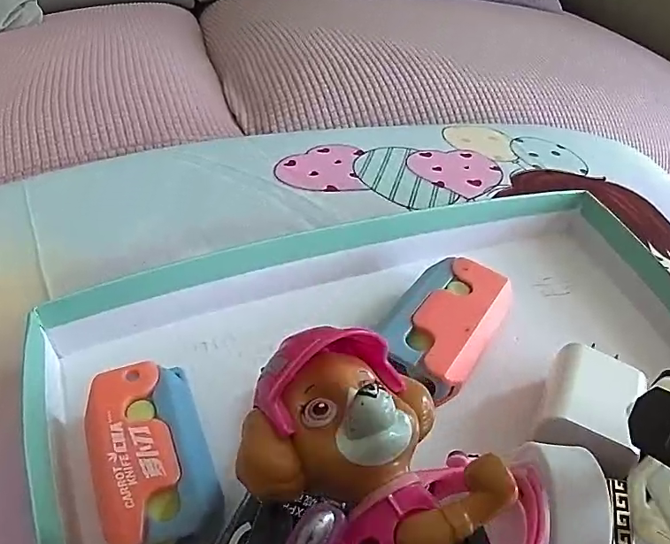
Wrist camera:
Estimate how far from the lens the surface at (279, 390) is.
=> 0.114 meters
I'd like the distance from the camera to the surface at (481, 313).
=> 0.222 meters
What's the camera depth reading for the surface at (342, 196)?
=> 0.311 meters
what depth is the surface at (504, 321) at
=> 0.247 meters
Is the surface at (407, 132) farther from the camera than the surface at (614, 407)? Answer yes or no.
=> Yes
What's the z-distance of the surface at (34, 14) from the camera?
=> 0.623 meters
